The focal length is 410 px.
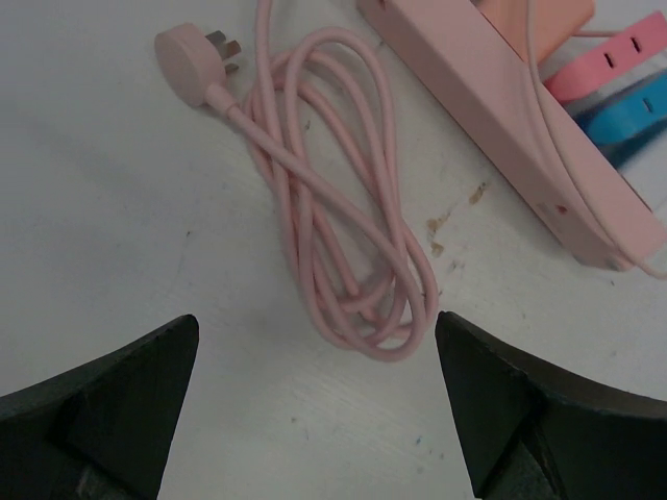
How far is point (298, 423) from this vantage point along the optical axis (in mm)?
239

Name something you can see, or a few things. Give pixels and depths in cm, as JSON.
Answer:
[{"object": "pink plug", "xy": [192, 67], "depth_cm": 19.5}, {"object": "blue plug", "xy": [625, 115], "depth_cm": 17.9}]

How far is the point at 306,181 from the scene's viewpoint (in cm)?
20.0

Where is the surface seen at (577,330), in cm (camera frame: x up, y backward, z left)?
(-4.8, -25.2, -14.9)

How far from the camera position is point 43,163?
21.8cm

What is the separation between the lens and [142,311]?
227mm

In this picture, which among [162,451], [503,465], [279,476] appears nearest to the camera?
[503,465]

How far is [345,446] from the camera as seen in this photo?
243 mm

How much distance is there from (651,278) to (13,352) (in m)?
0.382

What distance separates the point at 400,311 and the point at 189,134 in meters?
0.152

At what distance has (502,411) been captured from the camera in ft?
0.300

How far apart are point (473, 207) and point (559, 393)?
0.177 meters

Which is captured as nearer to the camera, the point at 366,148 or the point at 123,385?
the point at 123,385

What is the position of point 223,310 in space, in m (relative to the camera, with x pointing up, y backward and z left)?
(-0.033, -0.231, 0.066)

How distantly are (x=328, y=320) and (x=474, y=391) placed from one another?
13.1 cm

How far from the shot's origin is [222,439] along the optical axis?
23.6 cm

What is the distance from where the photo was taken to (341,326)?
8.65 inches

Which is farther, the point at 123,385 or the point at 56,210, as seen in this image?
the point at 56,210
